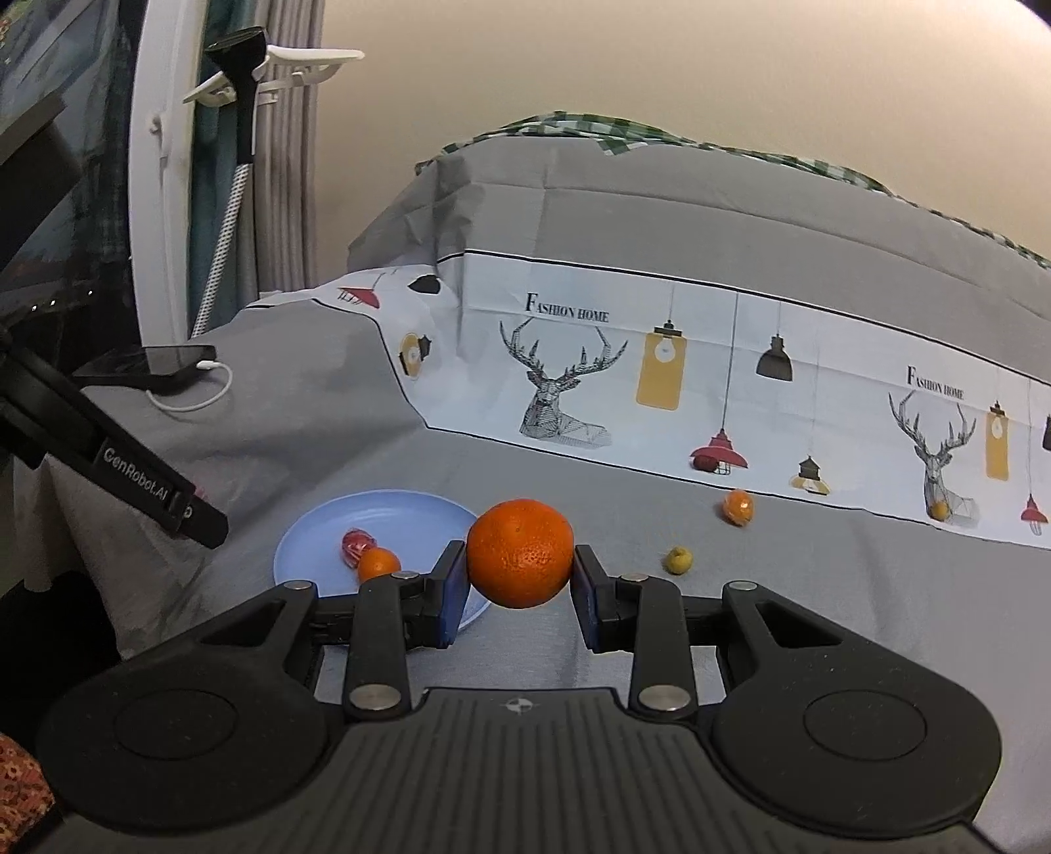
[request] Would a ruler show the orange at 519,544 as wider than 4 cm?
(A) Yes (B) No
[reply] B
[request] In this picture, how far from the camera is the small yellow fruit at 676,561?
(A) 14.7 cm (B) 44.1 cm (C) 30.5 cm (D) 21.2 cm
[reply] B
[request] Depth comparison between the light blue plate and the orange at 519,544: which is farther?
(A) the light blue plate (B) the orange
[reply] A
